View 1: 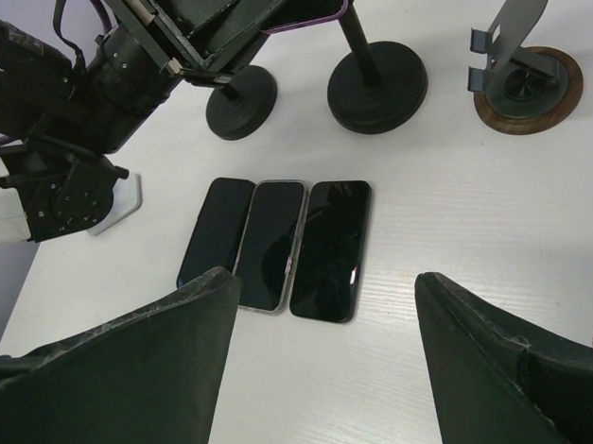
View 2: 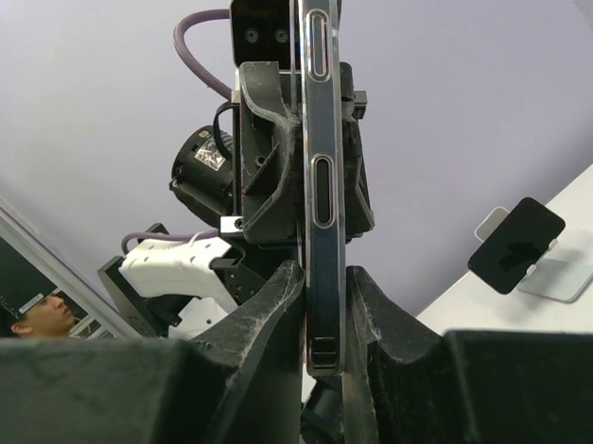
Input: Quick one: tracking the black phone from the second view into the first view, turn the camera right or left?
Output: left
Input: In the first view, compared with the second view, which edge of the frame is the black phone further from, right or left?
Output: right
